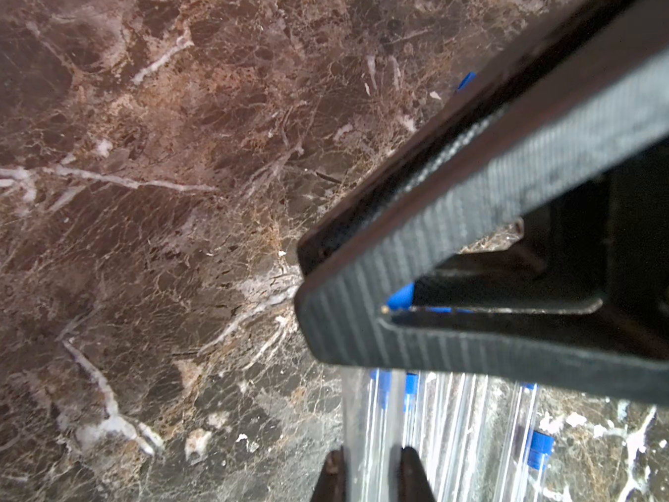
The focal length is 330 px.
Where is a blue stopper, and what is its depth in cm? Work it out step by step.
Location: (542, 441)
Edge pixels: (532, 468), (545, 434)
Size in the image = √((545 − 532)² + (468 − 434)²) = 36 px
True size ≈ 2.2 cm
Depth = focal length × true size / size in the image = 330 × 2.2 / 36 = 20.2 cm
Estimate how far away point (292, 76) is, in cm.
21.7
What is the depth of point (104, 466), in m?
0.17
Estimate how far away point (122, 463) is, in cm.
16.9
